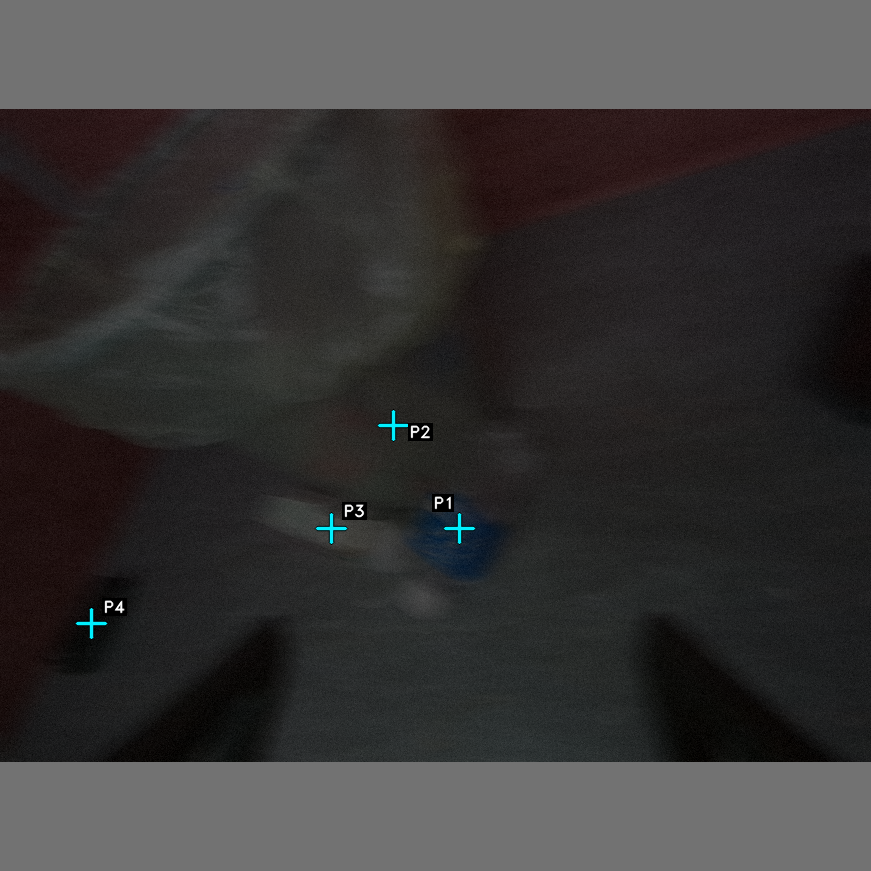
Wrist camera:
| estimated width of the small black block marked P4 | 0.053m |
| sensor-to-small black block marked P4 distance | 0.464m |
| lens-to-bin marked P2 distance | 0.277m |
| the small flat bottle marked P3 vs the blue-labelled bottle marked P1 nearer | the blue-labelled bottle |
